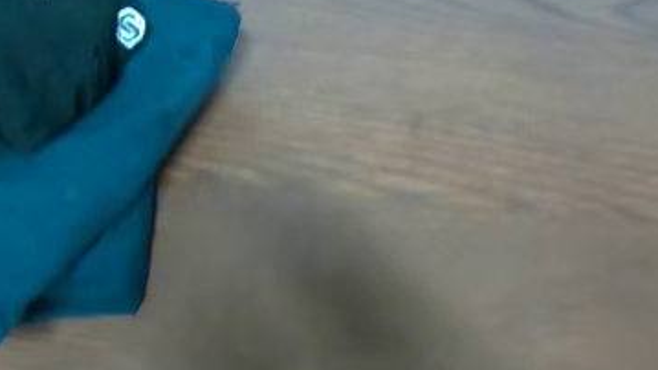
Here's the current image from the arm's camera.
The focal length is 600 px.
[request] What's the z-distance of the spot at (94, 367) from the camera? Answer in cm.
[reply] Somewhere near 33.3 centimetres.
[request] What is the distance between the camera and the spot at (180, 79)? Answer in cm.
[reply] The camera is 39.7 centimetres from the spot at (180, 79).
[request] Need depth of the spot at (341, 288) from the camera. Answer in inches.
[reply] I'd say 14.6 inches.
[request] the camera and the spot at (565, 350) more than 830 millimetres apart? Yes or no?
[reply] No
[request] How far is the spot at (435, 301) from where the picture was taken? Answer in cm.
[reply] It's 36.9 centimetres away.
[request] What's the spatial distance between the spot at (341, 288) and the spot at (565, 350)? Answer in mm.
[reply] About 143 millimetres, straight-line.
